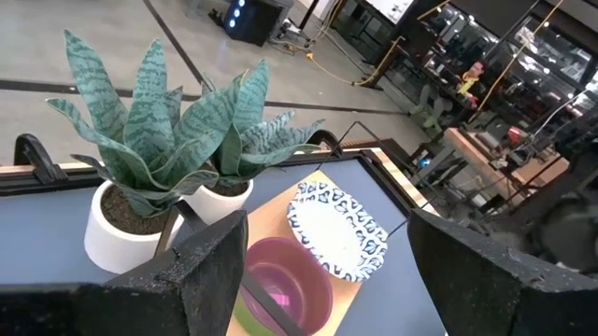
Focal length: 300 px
So is the surface at (x=231, y=231) further from the camera than 0.03 m, would you say? Reply YES or NO.
Answer: YES.
How far back is the surface at (x=138, y=18) relative to the surface at (x=125, y=270), as seen by the camera? Use meters. Leave out the unit.
Answer: 2.512
quick check: the surface at (x=218, y=111) or the surface at (x=280, y=263) closer to cam?
Answer: surface at (x=218, y=111)
I'm trying to figure out how much farther back the surface at (x=360, y=33) is than the surface at (x=203, y=187). Any idea? Use meters. Leave out the unit.
Answer: 4.700
